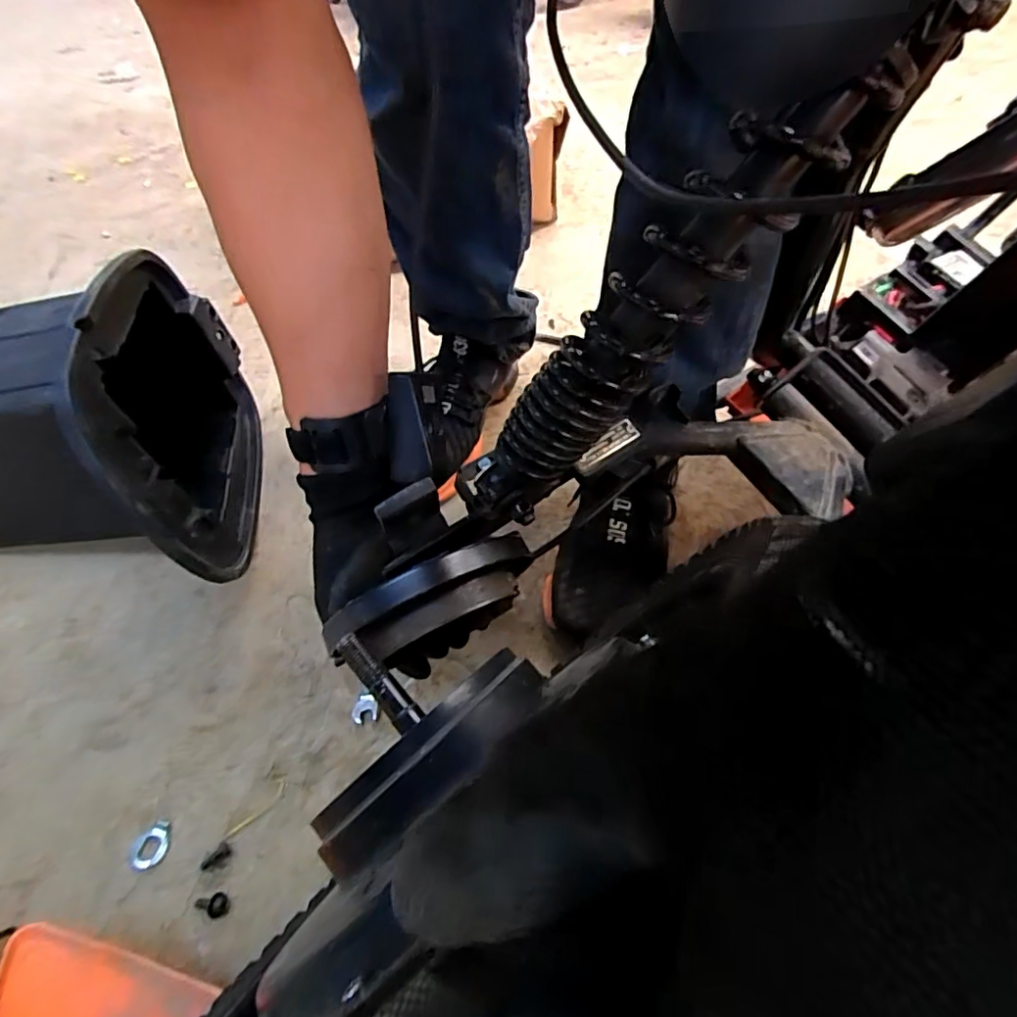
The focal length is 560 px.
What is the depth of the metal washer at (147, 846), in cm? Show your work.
Endpoints: (129, 863), (171, 831)
Real span ≈ 4.0 cm
Span in the image = √((171 - 129)² + (863 - 831)²) = 53 px
Distance = focal length · real span / span in the image = 560 · 4.0 / 53 = 42.3 cm
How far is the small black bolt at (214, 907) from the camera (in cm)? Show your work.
Endpoints: (194, 907), (228, 895)
Real span ≈ 2.5 cm
Span in the image = √((228 - 194)² + (907 - 895)²) = 36 px
Distance = focal length · real span / span in the image = 560 · 2.5 / 36 = 38.9 cm
